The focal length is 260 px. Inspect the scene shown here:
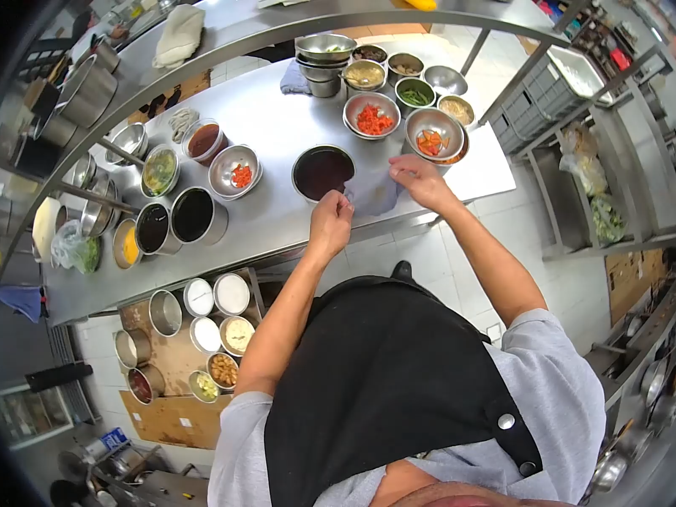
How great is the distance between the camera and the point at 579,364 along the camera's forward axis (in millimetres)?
172

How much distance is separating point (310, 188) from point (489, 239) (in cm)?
54.3

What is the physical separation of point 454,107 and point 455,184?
0.25 meters

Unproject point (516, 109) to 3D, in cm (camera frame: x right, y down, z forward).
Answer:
(114.7, -95.8, 121.3)

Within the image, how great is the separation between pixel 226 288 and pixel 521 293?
2.435ft

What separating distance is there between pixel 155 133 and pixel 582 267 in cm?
281.6

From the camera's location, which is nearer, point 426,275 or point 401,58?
point 401,58

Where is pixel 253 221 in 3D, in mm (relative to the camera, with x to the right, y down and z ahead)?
(-253, -94, 752)

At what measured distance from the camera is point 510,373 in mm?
201

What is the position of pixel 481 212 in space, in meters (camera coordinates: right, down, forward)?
(0.993, -0.293, 1.601)

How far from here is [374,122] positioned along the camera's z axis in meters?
0.69

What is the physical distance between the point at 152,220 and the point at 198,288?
26.1 cm

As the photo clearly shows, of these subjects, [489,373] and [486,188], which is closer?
[489,373]

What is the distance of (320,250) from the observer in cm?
45.0

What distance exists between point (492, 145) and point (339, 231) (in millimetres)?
665

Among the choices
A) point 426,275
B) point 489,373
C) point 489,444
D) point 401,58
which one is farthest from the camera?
point 426,275

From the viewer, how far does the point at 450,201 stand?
414mm

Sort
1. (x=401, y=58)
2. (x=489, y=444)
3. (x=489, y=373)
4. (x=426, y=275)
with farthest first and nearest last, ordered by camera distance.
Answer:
(x=426, y=275) → (x=401, y=58) → (x=489, y=373) → (x=489, y=444)

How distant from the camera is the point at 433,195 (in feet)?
1.38

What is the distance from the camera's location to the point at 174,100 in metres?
1.82

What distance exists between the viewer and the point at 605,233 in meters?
0.88

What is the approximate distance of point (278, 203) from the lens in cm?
73.1
